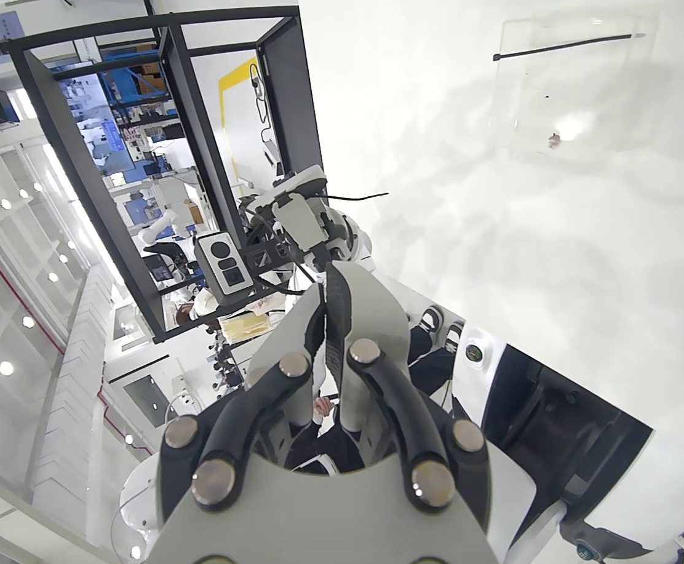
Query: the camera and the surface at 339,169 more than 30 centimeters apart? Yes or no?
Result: Yes.
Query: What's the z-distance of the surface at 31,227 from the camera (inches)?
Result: 157.4
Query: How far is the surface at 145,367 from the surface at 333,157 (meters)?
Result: 5.131
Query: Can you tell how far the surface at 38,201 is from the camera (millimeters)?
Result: 4030
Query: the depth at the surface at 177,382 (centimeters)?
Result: 461.5
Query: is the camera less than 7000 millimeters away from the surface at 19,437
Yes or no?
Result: Yes.
